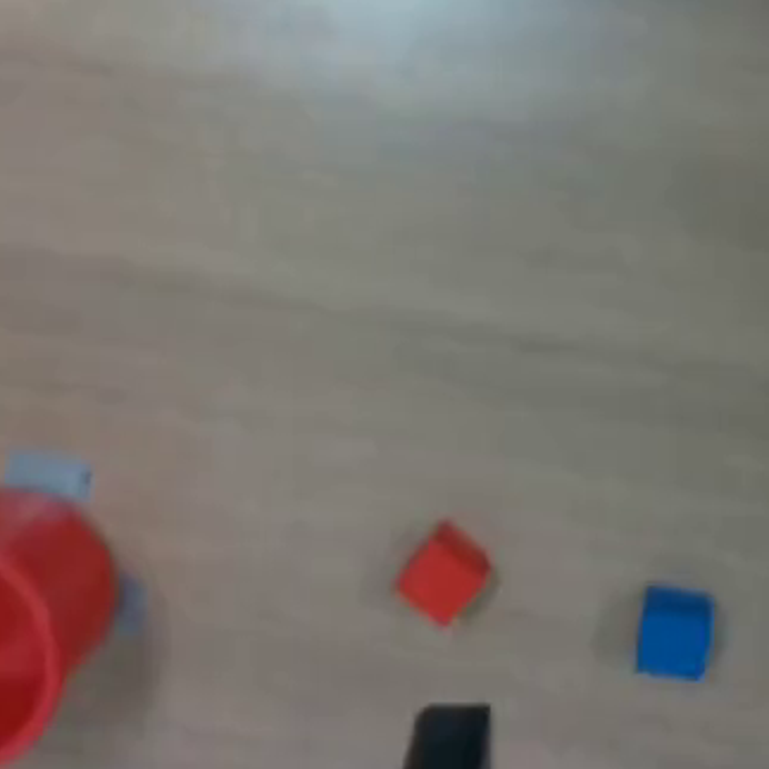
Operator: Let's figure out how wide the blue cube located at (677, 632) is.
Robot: ~0.027 m.
